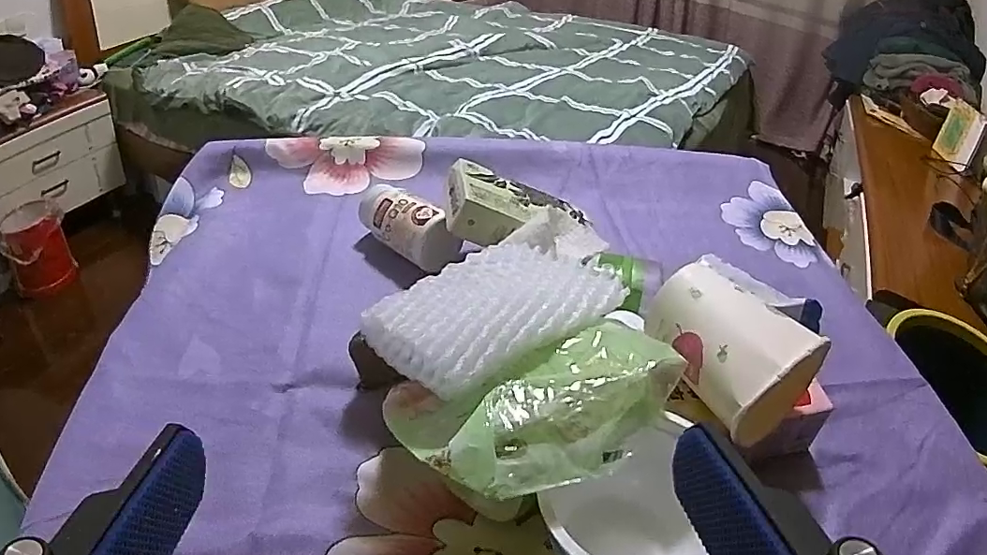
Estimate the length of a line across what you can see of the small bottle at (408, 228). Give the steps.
Physical size ≈ 4.5 cm
Edges: (394, 251), (427, 201)
Apparent size = sqrt((427 - 394)^2 + (251 - 201)^2) = 60 px
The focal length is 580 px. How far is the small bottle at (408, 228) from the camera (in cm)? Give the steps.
Depth = focal length * physical size / apparent size = 580 * 4.5 / 60 = 43.5 cm
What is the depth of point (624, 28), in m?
2.16
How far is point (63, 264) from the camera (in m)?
1.61
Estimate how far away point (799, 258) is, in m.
0.46
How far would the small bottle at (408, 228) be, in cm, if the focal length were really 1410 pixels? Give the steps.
Depth = focal length * physical size / apparent size = 1410 * 4.5 / 60 = 105.8 cm
